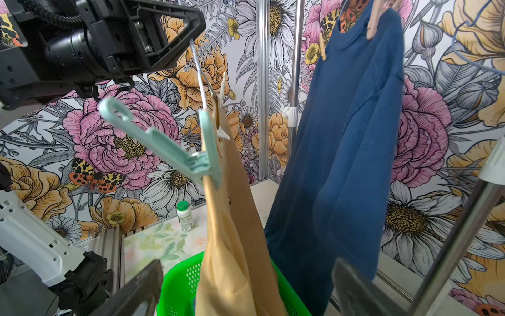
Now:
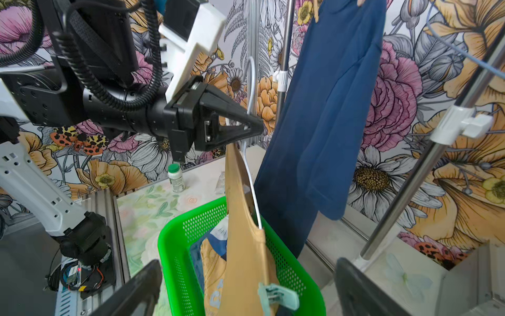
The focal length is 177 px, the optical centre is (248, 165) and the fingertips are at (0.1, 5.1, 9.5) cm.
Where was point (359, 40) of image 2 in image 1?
[375, 72]
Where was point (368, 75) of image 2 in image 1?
[390, 107]
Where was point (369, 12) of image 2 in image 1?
[383, 43]
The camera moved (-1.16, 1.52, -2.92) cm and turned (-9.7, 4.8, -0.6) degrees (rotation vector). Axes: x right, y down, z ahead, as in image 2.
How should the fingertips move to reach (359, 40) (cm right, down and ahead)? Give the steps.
Match in image 1: (375, 72)
Lens distortion: small
Without the rotation = (375, 72) rotated by (9.7, -4.8, 0.6) degrees = (367, 38)
Shift in x = 367 - 359 = 8 px, too small to triangulate
Depth by eye ≈ 19.4 cm
Right of the camera ≈ 12.3 cm
Down from the camera ≈ -12.7 cm
Offset = (right, down, depth) - fingertips = (12.3, -12.7, 19.4) - (0.1, 5.1, 9.5) = (12.2, -17.8, 9.9) cm
Is that point where the fingertips would close? no
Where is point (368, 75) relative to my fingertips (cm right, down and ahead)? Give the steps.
Match in image 1: (390, 107)
Lens distortion: small, but non-square pixels can throw off triangulation
Depth by eye ≈ 19.4 cm
Right of the camera ≈ 13.2 cm
Down from the camera ≈ -9.2 cm
Offset = (right, down, depth) - fingertips = (13.2, -9.2, 19.4) - (0.1, 5.1, 9.5) = (13.1, -14.3, 9.9) cm
Is that point where the fingertips would close? no
